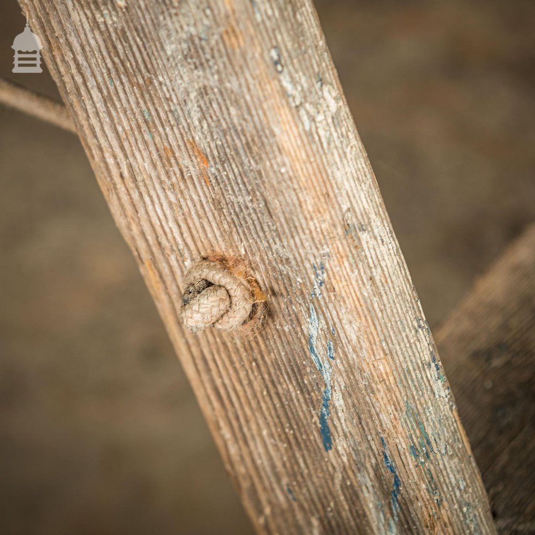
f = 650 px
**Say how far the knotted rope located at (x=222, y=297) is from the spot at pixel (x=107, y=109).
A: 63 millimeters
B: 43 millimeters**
A

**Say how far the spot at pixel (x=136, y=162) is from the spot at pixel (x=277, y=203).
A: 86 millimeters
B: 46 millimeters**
B

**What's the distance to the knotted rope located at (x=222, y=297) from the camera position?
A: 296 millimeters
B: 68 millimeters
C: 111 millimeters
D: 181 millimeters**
D

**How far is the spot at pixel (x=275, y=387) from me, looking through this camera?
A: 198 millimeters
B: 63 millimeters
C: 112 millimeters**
A

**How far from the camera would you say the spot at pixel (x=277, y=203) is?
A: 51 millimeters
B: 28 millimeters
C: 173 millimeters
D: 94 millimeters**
C

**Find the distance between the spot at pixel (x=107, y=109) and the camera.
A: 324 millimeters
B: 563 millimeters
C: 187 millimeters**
C

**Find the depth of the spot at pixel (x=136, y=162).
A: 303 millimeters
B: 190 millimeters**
B

